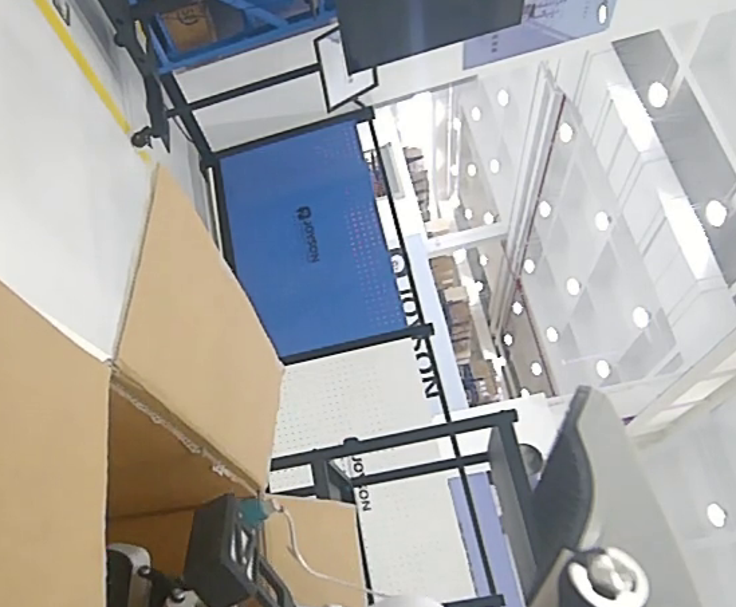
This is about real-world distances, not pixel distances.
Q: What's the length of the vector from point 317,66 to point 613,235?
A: The distance is about 11.2ft.
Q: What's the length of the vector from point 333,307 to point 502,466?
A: The distance is about 7.8ft.
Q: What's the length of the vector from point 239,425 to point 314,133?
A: The distance is about 12.2ft.
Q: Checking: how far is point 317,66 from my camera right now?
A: It's roughly 11.6ft from the lens.
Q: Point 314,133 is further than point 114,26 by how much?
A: Depth difference is 4.1ft.
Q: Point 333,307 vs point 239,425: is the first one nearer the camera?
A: No.
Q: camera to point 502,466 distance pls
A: Close to 3.8ft.
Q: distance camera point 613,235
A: It's 19.4ft away.
